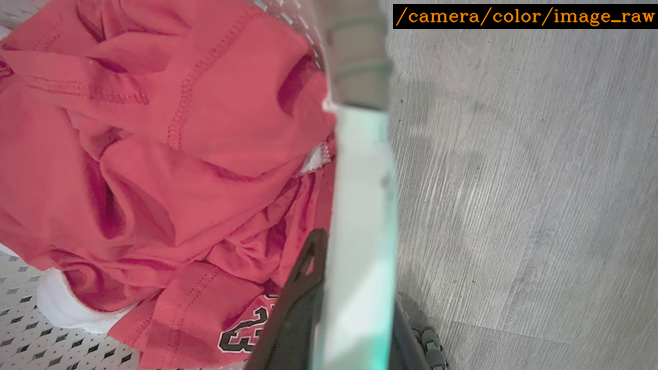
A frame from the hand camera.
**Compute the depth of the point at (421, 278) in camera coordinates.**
About 17.1 in from the camera.

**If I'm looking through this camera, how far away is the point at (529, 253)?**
16.5 in, roughly.

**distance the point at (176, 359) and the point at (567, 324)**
roughly 21.1 in

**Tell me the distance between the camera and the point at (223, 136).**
Approximately 4.8 in.

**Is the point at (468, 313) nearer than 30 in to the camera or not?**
yep

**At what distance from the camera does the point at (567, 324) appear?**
16.8 in or so.

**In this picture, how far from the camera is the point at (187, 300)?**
Its depth is about 6.3 in.

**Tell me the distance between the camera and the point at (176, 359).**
6.2 in.

